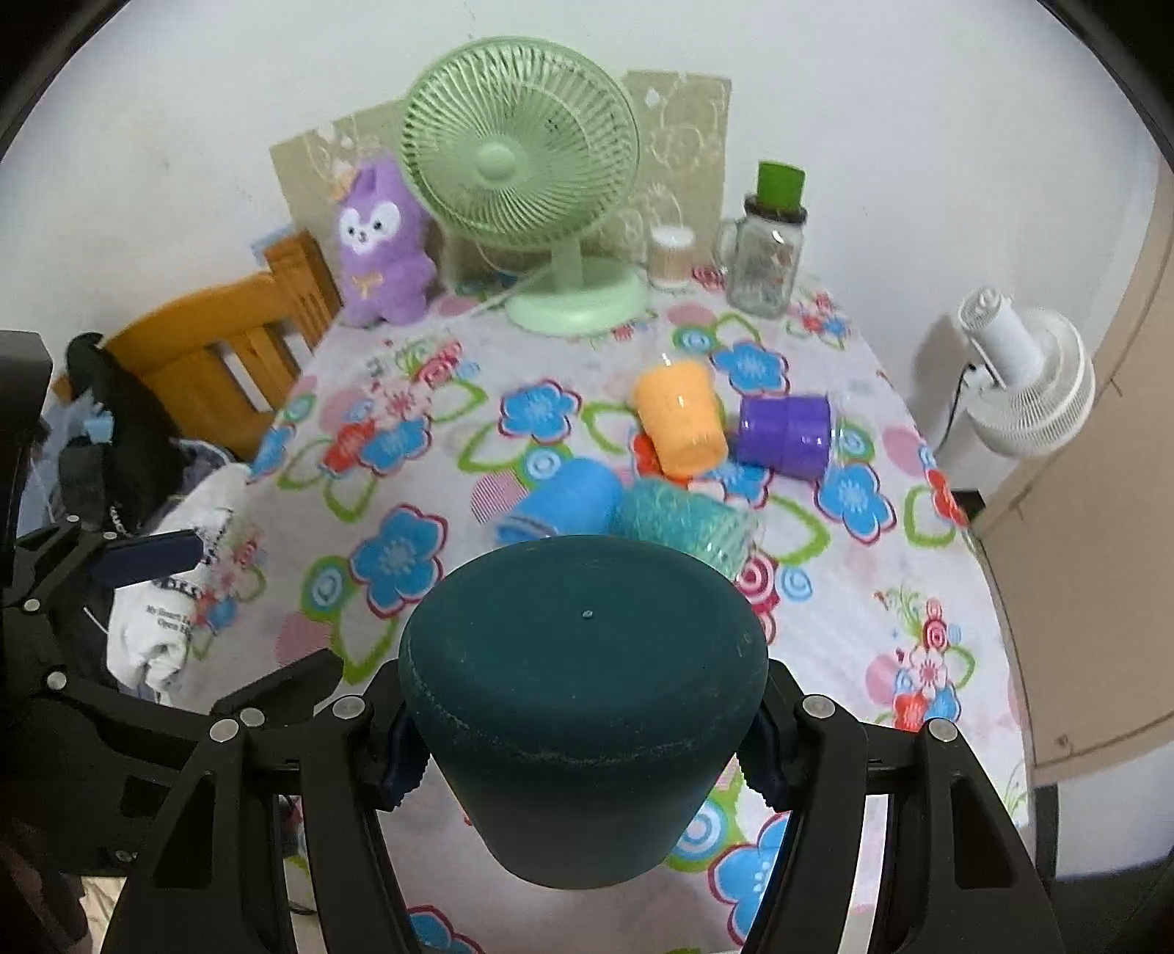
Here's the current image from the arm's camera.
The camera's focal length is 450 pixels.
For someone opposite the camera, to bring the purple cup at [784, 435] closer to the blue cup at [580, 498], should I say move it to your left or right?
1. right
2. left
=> 1. right
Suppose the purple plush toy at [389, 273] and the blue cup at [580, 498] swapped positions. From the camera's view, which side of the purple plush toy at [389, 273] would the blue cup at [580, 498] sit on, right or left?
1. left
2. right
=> 1. left
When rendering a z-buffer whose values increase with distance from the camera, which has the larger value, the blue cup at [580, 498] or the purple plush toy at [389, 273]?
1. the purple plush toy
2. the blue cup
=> 1. the purple plush toy
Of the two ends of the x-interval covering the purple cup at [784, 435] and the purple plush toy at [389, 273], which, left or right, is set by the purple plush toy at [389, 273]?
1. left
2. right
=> 1. left
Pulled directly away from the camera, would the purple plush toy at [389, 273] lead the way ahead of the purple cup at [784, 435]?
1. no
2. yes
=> 2. yes
